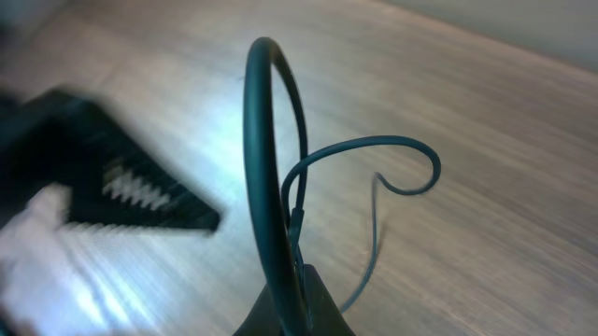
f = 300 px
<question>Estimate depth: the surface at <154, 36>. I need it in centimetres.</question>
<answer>59 centimetres from the camera.</answer>
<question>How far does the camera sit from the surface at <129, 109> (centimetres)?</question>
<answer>Maybe 53 centimetres.</answer>
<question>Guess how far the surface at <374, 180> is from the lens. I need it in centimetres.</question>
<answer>Roughly 41 centimetres.</answer>
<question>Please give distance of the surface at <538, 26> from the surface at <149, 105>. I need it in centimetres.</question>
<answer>Straight line: 61 centimetres.</answer>
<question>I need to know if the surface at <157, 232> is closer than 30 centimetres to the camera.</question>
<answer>no</answer>
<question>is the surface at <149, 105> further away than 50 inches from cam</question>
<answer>no</answer>
